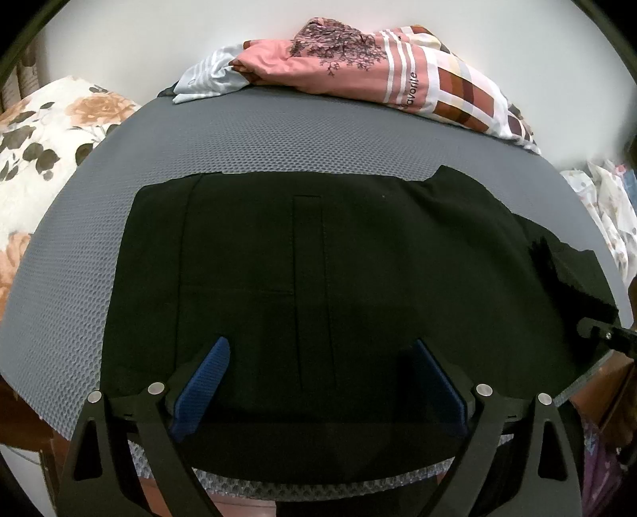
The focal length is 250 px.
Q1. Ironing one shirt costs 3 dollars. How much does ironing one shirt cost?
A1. Ironing one shirt costs 3 dollars.

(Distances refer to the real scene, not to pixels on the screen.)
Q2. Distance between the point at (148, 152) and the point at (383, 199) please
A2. 27.8 cm

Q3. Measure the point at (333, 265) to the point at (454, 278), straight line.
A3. 8.4 cm

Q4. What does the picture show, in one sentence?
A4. A dark garment lies on a grey mesh-textured surface in front of two gripper jaws, with a pink and white patterned cloth bunched up behind it.

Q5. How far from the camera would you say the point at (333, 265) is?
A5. 13.6 cm

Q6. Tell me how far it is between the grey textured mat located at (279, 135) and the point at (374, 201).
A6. 16.4 cm

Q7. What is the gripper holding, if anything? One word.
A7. Nothing

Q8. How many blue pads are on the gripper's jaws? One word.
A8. Two

